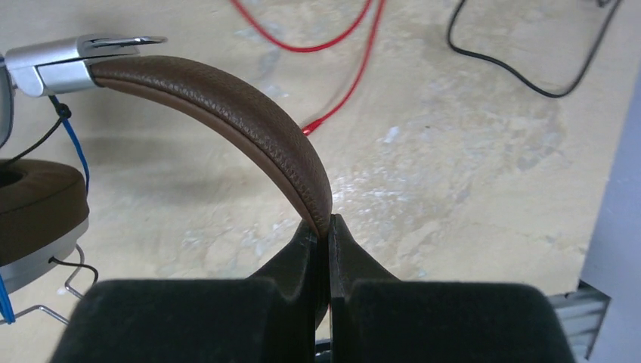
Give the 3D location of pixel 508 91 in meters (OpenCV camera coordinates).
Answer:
(0.159, -0.084, 0.286)

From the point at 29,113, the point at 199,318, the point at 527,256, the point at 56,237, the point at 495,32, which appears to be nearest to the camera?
the point at 199,318

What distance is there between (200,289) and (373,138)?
25.1 centimetres

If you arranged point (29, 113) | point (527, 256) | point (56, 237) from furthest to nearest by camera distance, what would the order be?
point (527, 256) → point (29, 113) → point (56, 237)

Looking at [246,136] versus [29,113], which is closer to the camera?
[246,136]

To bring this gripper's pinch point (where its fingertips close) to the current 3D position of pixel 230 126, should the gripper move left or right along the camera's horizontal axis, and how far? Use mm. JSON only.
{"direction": "left", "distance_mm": 28}

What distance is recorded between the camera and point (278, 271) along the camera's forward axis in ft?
0.273

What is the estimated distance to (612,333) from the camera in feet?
1.317

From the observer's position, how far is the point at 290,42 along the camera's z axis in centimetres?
23.7

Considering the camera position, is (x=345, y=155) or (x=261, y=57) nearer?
(x=261, y=57)

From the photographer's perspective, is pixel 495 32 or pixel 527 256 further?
pixel 527 256

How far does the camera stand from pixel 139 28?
0.215 meters

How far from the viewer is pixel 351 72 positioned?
0.253 meters

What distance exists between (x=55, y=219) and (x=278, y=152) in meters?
0.121

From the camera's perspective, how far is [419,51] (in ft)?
0.846

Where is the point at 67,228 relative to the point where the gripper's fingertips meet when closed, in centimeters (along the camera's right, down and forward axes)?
(-12.2, 0.5, 0.6)

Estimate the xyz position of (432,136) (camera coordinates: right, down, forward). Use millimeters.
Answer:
(92, -44, 285)

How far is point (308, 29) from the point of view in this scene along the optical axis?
0.236 m

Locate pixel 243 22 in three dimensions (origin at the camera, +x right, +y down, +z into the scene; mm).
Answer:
(-57, -114, 226)

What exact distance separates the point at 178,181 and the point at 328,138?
4.81 inches

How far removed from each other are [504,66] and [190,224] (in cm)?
29.0

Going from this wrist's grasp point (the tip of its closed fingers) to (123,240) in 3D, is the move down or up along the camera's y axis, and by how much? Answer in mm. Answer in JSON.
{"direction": "down", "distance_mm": 28}

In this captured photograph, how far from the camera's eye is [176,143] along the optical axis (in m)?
0.244

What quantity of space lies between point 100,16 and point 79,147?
8.8 cm

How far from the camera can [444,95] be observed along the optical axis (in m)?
0.275

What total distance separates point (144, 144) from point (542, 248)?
402mm

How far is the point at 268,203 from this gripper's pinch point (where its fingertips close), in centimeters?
13.3
